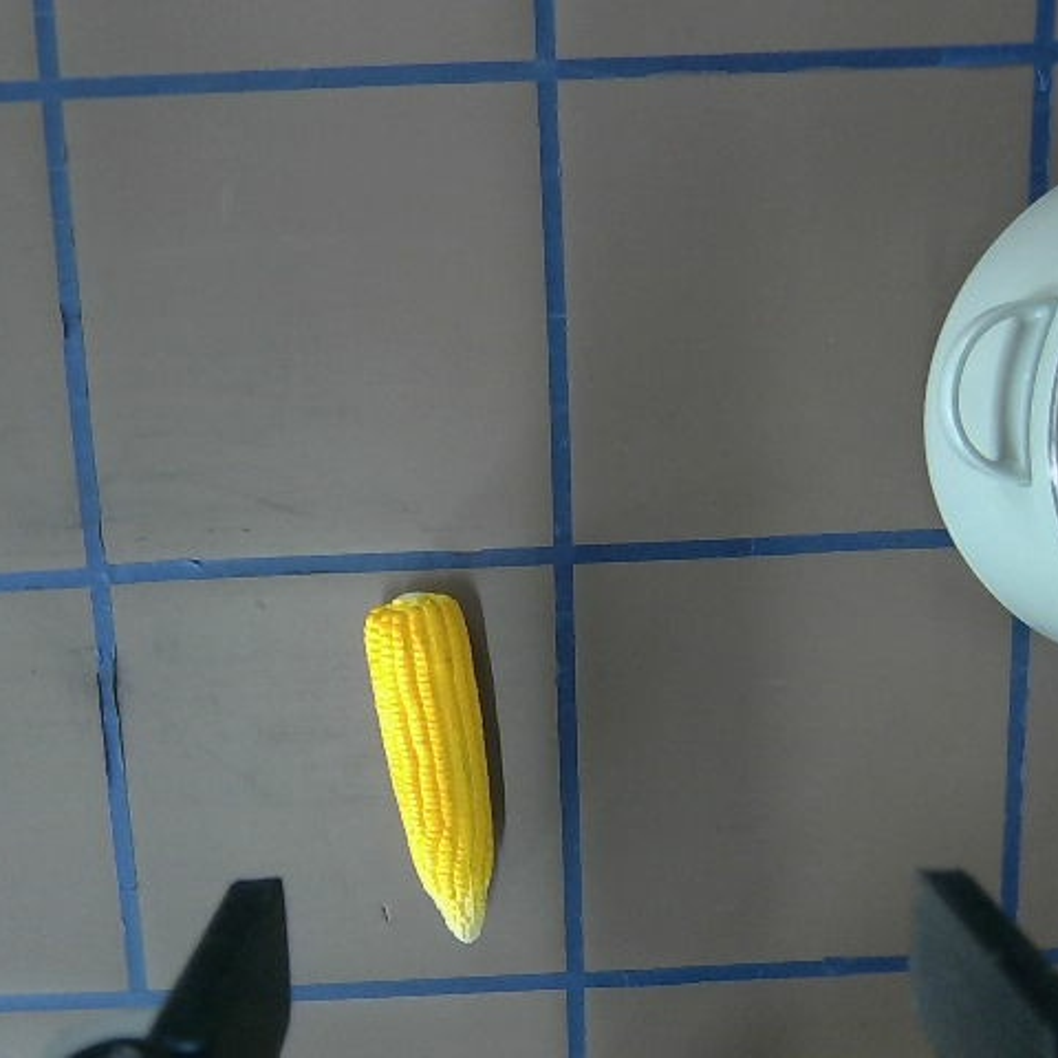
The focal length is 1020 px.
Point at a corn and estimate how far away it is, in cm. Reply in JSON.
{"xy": [419, 644], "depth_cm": 48.6}
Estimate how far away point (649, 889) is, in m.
0.552
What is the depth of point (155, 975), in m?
0.556
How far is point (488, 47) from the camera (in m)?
0.490
